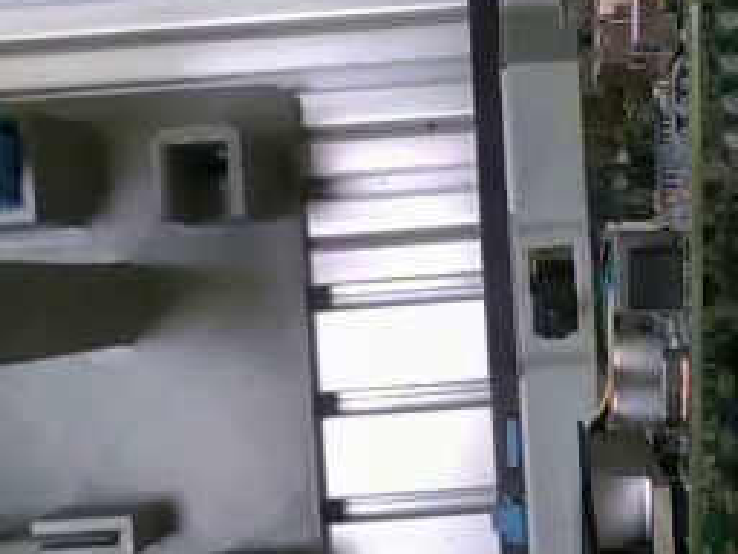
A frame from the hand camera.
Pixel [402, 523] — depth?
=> approximately 42.1cm
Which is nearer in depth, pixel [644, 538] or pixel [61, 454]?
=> pixel [644, 538]
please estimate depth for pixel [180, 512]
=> approximately 42.8cm
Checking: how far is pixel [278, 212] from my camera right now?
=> approximately 42.0cm
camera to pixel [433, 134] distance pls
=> approximately 41.8cm
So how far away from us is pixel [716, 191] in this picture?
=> approximately 38.0cm
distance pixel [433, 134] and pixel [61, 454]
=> approximately 17.8cm
